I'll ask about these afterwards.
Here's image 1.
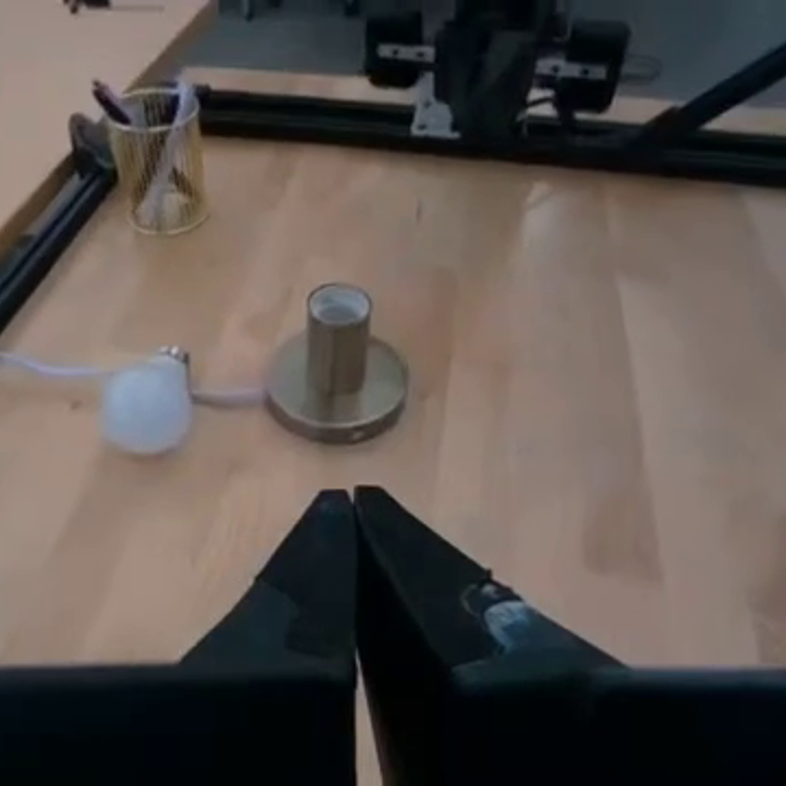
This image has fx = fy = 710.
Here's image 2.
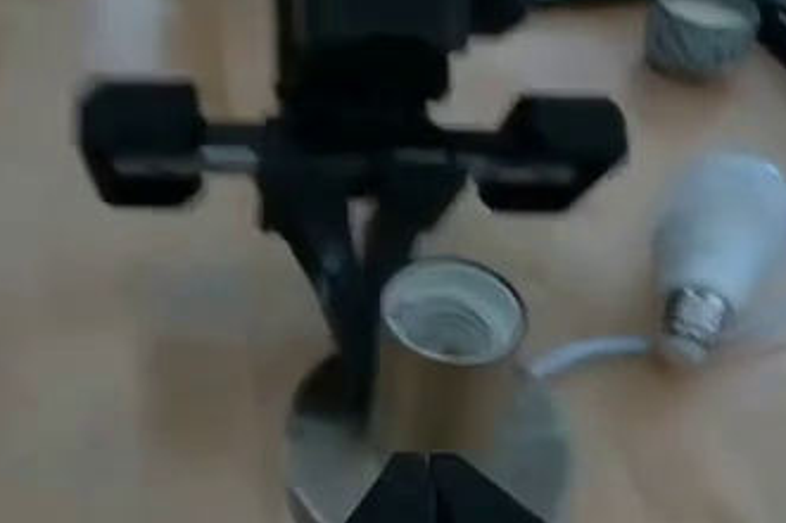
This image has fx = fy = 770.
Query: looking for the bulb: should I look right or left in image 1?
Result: left
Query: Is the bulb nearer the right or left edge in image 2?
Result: right
